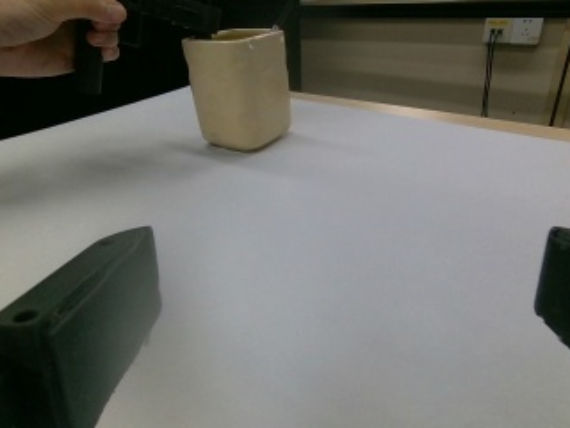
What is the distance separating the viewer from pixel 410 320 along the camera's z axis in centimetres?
19.2

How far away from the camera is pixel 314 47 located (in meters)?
1.665

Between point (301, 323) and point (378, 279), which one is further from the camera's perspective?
point (378, 279)

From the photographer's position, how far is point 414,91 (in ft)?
4.874

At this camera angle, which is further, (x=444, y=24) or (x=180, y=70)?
(x=444, y=24)

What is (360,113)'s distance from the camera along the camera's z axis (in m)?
0.482

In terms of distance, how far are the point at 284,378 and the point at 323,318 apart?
1.55 inches

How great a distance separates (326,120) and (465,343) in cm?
34.4

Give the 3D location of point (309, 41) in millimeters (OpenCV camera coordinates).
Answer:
(107, -746, 1669)

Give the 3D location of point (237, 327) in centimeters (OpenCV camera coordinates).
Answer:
(-2.4, 5.9, 20.2)

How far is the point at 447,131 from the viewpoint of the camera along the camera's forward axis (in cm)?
40.3

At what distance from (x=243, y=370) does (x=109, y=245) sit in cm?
11.9

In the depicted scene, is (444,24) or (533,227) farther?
(444,24)

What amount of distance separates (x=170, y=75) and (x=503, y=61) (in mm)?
1077

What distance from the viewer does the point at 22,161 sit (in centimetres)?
44.8

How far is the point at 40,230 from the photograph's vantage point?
12.19 inches

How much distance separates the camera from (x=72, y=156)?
448 mm

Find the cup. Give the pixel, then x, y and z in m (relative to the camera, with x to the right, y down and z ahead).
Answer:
(237, 86), at (-0.043, -0.119, 0.364)
